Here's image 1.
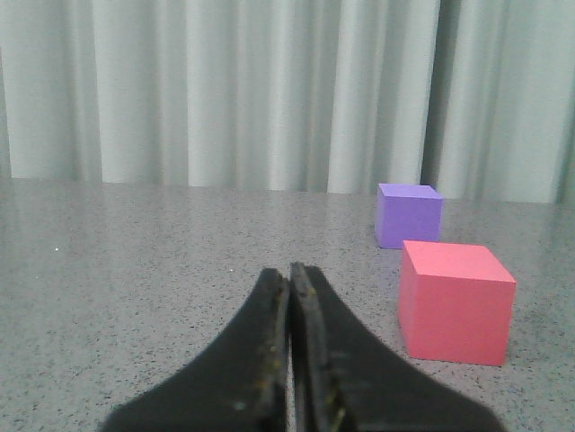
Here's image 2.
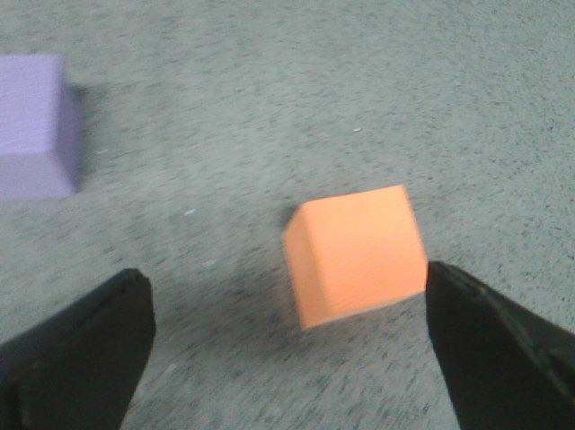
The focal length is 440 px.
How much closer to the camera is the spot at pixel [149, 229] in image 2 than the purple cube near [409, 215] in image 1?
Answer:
201 mm
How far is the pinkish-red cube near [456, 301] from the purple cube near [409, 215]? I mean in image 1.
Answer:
about 200 mm
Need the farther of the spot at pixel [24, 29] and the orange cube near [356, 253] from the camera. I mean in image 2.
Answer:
the spot at pixel [24, 29]
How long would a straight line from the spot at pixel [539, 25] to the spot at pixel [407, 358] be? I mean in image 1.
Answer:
about 580 mm
